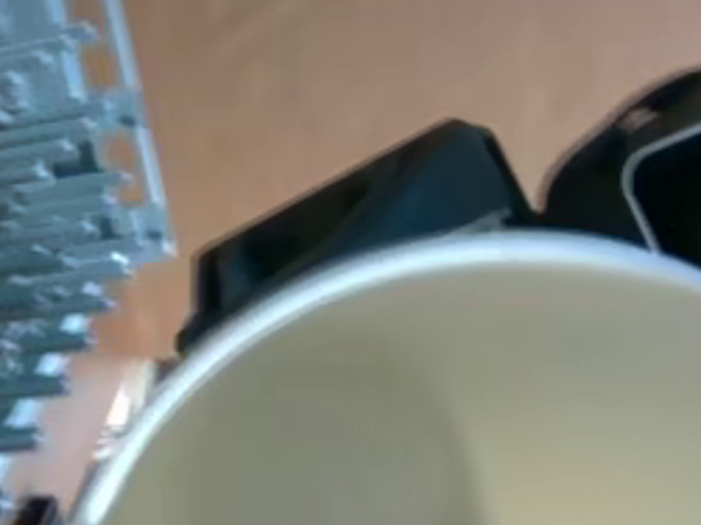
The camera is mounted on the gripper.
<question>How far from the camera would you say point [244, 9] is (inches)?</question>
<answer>32.7 in</answer>
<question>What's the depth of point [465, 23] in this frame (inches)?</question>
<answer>33.5 in</answer>
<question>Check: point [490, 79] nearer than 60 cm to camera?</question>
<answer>no</answer>
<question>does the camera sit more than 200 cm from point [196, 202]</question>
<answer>no</answer>
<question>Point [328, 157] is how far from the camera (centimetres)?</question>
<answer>88.3 cm</answer>
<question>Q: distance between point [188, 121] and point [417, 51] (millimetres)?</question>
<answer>216 mm</answer>
